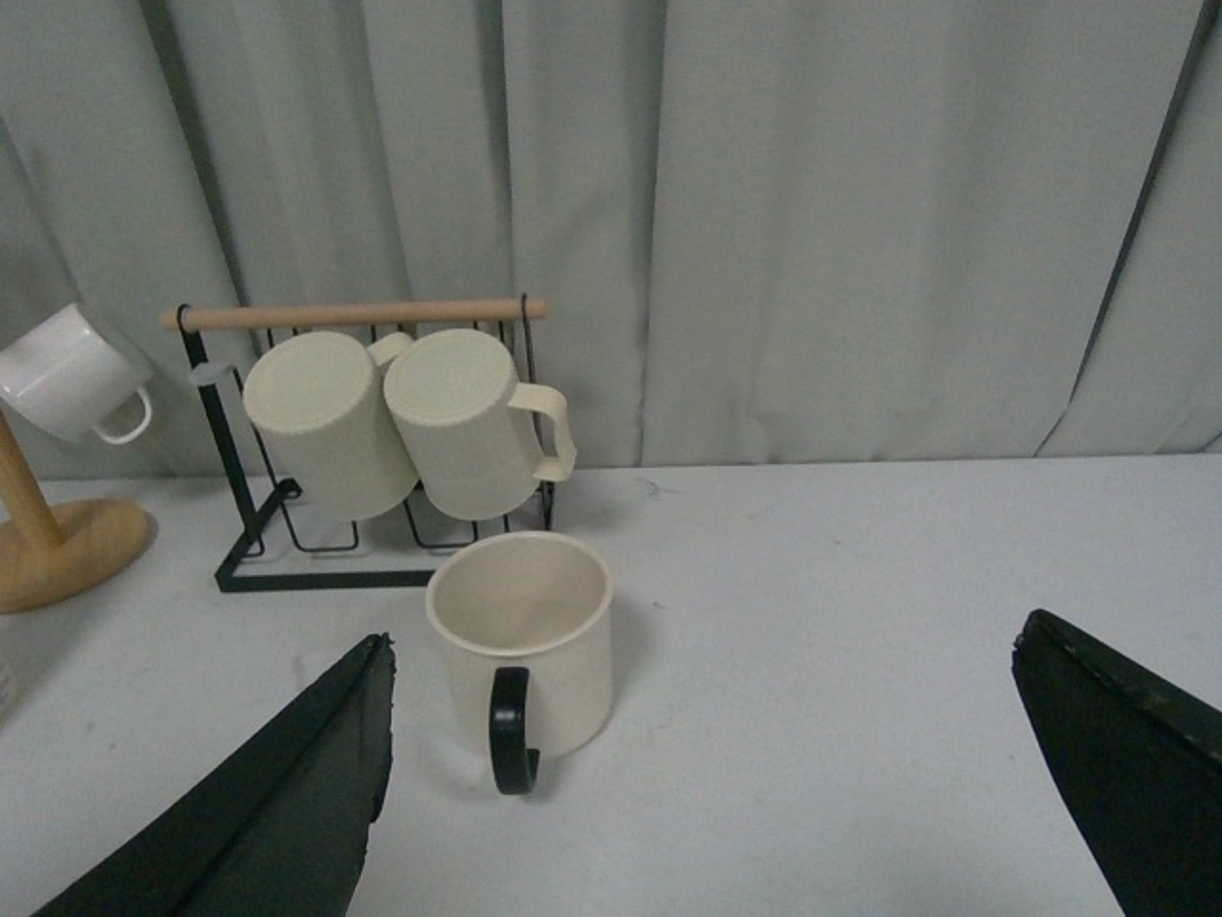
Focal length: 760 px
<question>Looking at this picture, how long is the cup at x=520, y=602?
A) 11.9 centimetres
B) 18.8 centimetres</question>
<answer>A)</answer>
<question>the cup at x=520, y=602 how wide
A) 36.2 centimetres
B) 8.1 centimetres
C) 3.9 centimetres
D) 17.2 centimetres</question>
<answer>B)</answer>
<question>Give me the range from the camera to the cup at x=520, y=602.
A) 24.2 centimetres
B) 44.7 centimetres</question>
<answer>B)</answer>
